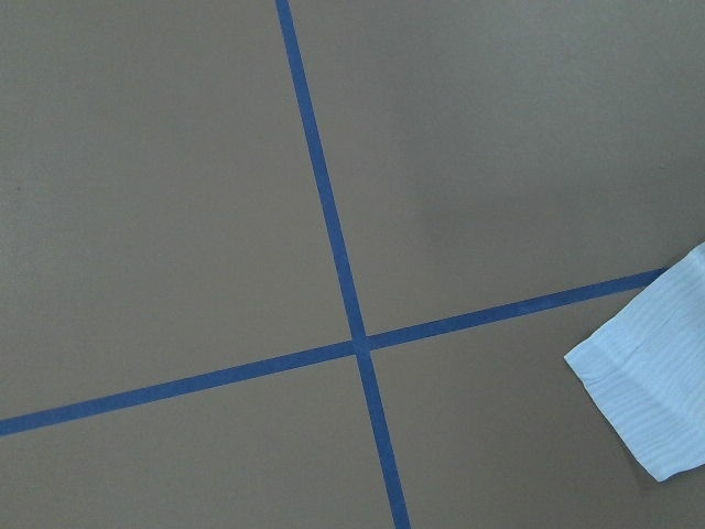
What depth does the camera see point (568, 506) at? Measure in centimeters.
Point (568, 506) sits about 34.0 cm away.

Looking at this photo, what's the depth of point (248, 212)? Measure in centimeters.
36.6 cm or so.

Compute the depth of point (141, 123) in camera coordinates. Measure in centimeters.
I'd estimate 37.4 cm.

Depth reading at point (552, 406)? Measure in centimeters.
35.3 cm or so.

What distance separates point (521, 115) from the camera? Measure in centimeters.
Point (521, 115) sits about 39.5 cm away.

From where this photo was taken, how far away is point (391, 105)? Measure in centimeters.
Around 39.0 cm.

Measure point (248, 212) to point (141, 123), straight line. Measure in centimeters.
I get 10.3 cm.

